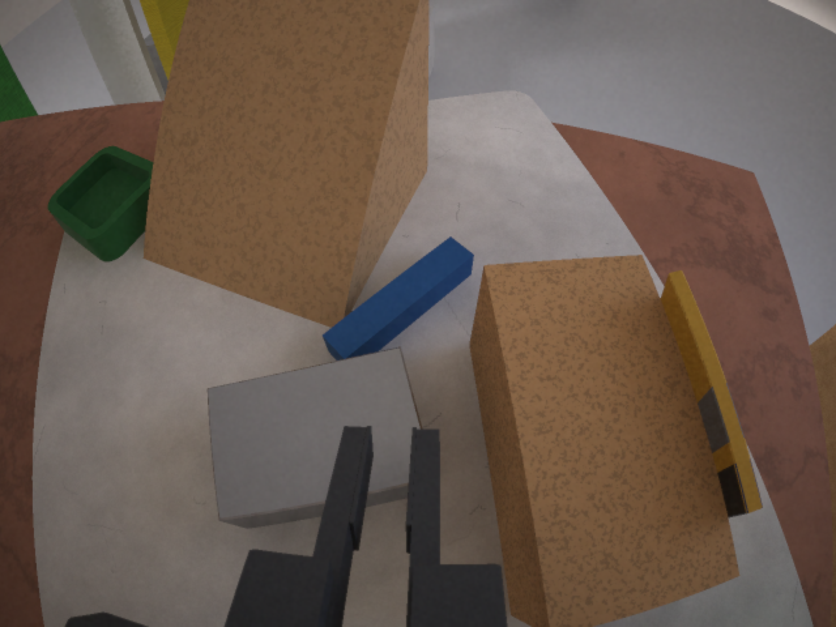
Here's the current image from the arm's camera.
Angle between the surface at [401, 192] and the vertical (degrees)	0
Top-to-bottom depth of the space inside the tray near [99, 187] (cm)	1.5
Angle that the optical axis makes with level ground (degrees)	59
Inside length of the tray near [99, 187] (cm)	6.8
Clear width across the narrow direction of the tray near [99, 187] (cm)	5.1
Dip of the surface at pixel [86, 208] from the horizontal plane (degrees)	0
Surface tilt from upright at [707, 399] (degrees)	15
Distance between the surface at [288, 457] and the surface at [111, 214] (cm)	19.2
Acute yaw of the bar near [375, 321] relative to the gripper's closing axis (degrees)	45
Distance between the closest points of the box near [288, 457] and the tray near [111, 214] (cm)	13.7
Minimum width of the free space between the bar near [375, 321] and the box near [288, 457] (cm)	0.7
